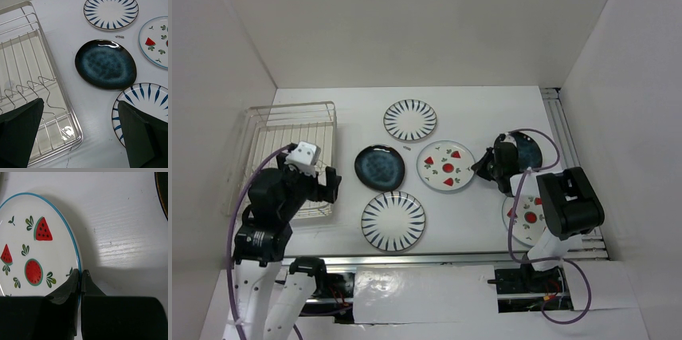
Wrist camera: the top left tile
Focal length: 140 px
- the dark blue plate at (105, 63), width
I need it in inches.
- roughly 7.3 in
- Looking at this photo, what's the depth of the dark blue plate at (105, 63), in inches?
- roughly 17.2 in
